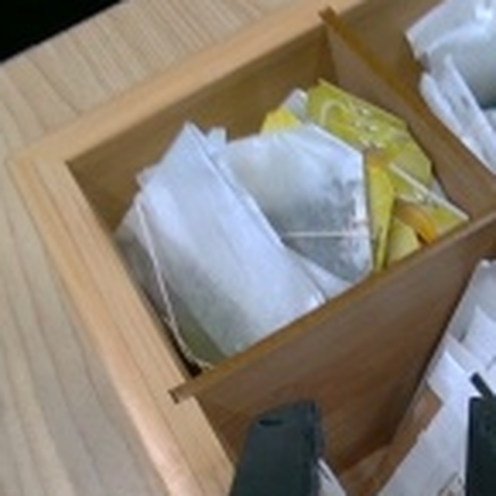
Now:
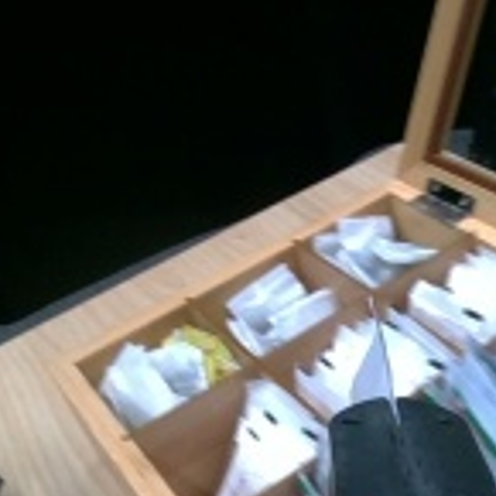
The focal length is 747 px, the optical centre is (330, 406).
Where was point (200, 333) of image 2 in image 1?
[353, 105]
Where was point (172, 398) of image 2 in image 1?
[290, 270]
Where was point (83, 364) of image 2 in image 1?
[90, 163]
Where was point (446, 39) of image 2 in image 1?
out of view
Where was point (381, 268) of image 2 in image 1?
out of view
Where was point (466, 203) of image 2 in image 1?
out of view
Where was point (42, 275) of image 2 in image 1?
out of view
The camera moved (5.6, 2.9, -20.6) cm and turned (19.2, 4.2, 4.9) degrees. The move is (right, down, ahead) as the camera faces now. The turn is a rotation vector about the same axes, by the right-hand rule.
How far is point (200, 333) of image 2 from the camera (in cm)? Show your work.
In image 1: (353, 105)
Lens distortion: small
Corrected for the turn = (353, 105) rotated by (-19.2, -4.2, -4.9) degrees = (284, 371)
Parallax in x = 284 - 200 = 84 px
Pixels from centre = 284 - 330 = -46 px
Depth = (focal length * move right - pixels from centre * move ahead) / parallax = (747 * 5.6 - (-46) * (-20.6)) / 84 = (4183.2 - 947.6) / 84 = 3235.6 / 84 = 38.5 cm
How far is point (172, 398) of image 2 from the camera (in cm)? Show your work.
In image 1: (290, 270)
Lens distortion: small
Corrected for the turn = (290, 270) rotated by (-19.2, -4.2, -4.9) degrees = (234, 529)
Parallax in y = 529 - 398 = 131 px
Pixels from centre = 529 - 406 = 123 px
Depth = (focal length * move down - pixels from centre * move ahead) / parallax = (747 * 2.9 - 123 * (-20.6)) / 131 = (2166.3 - (-2533.8)) / 131 = 4700.1 / 131 = 35.9 cm
